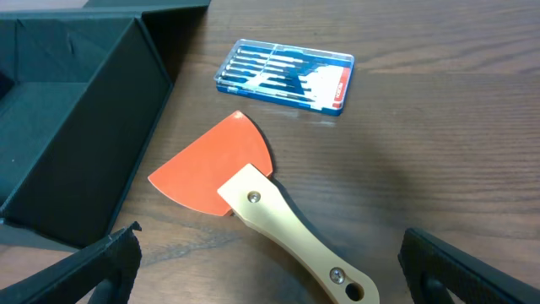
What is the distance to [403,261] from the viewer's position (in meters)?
0.093

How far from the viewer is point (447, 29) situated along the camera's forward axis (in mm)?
314

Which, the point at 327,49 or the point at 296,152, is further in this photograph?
the point at 327,49

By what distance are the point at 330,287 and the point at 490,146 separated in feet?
0.591

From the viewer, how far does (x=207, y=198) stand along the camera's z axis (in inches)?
8.15

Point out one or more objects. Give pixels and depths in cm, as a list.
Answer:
- small blue packet (287, 75): 27.5 cm
- wooden handle (252, 190): 20.4 cm

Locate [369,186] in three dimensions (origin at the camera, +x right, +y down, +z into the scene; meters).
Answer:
(0.079, 0.028, 0.214)

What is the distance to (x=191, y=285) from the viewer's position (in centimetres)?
18.4

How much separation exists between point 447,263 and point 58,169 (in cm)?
19.6

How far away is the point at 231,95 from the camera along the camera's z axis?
0.923ft

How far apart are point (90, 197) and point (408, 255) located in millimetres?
196

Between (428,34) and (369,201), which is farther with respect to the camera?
(428,34)

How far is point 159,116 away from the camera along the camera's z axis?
27.0 cm

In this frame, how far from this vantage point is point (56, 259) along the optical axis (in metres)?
0.200

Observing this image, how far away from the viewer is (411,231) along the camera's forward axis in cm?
9.1

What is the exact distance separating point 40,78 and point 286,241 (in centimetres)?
32.3

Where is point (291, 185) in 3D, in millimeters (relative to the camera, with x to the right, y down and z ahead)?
(19, 28, 220)

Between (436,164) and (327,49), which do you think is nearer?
(436,164)
